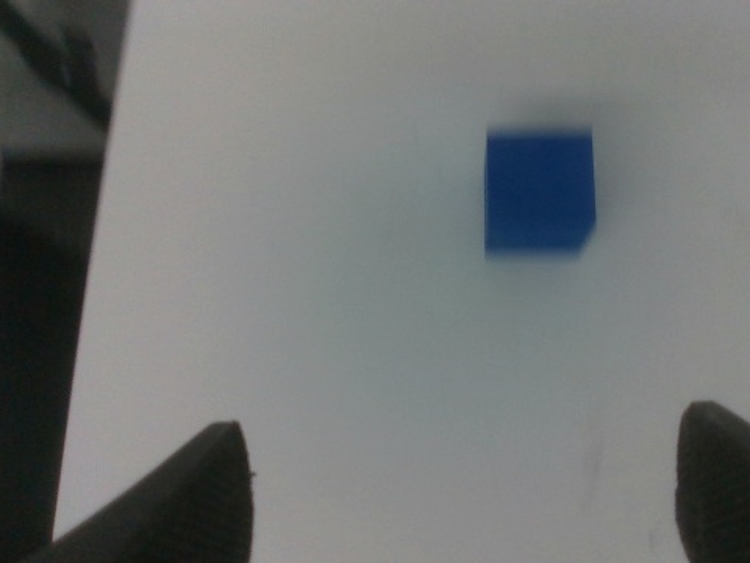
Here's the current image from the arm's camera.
<question>how far r the fingers from the blue cube seen at (541, 191)
I need it in inches. No need to be exact.</question>
<answer>8 in</answer>
